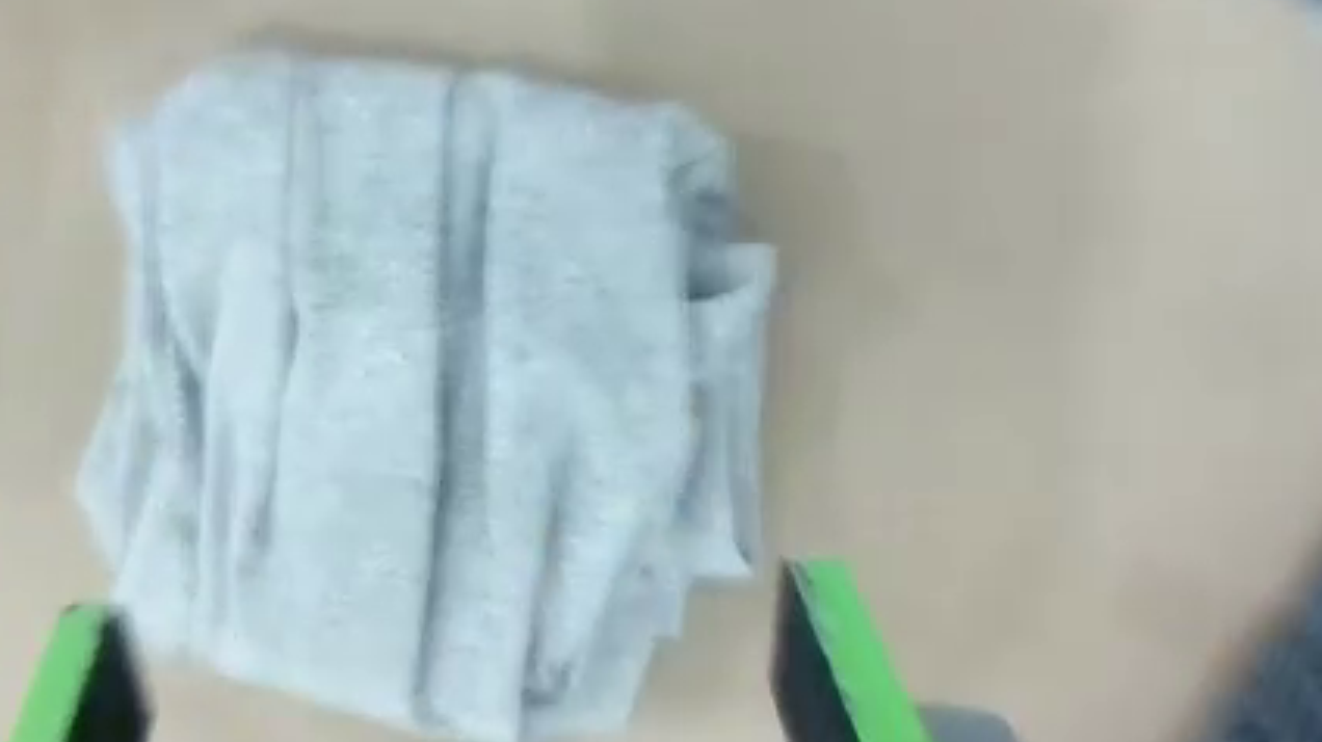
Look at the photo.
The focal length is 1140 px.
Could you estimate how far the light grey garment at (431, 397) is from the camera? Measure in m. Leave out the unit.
0.26
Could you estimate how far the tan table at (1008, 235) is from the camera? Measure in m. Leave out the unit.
0.28
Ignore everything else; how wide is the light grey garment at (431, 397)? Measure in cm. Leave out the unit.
17
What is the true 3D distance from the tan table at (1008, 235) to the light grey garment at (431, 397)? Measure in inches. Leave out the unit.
6
